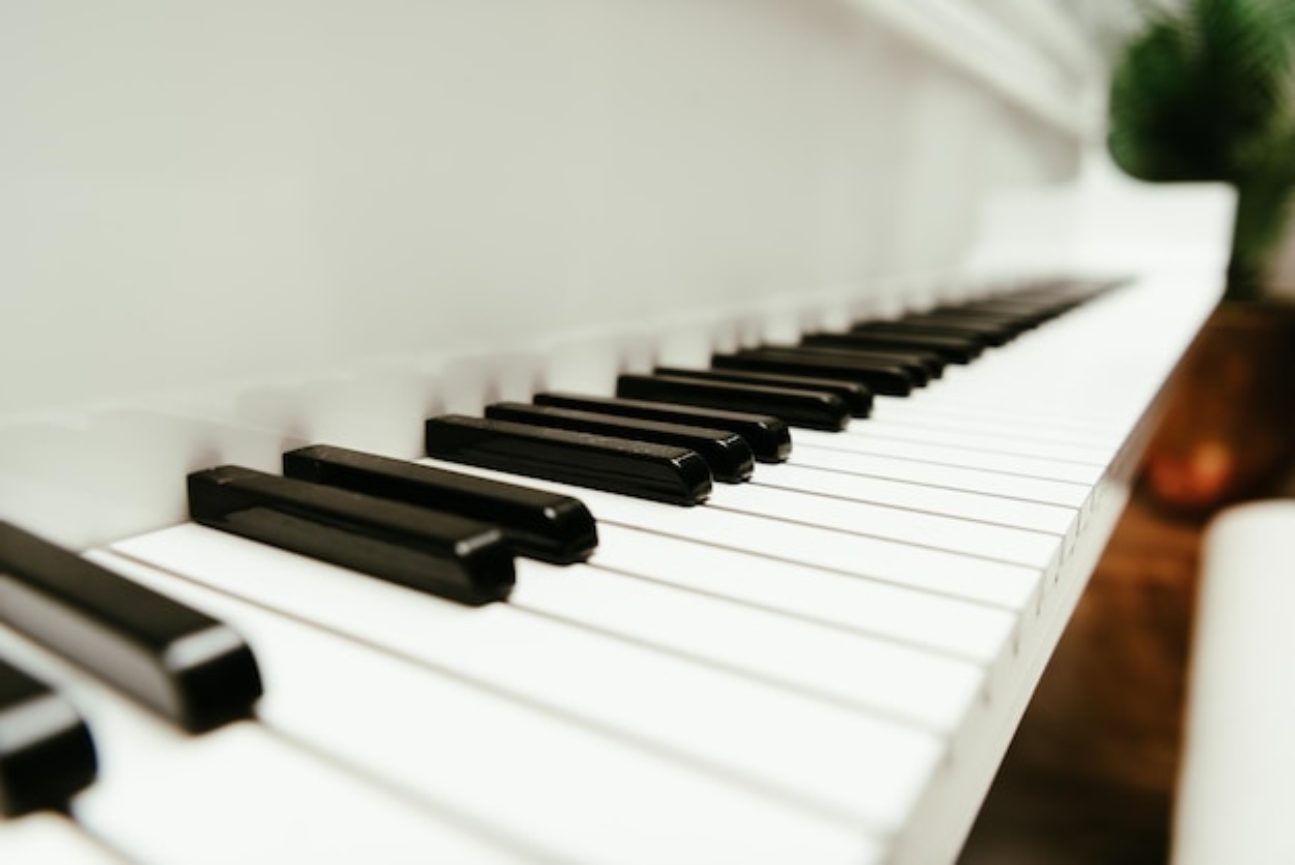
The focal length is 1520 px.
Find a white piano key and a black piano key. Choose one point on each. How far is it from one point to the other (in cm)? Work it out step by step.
White piano key: at (592, 675), depth ≈ 25.5 cm
Black piano key: at (358, 532), depth ≈ 30.5 cm
Difference in the image plane ≈ 5.3 cm
Depth difference = 30.5 - 25.5 = 5.0 cm
Straight-line distance = sqrt(difference in the image plane^2 + depth difference^2) = sqrt(5.3^2 + 5.0^2) = 7.3 cm
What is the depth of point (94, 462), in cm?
31.5
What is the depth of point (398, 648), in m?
0.267
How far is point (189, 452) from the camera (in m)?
0.337
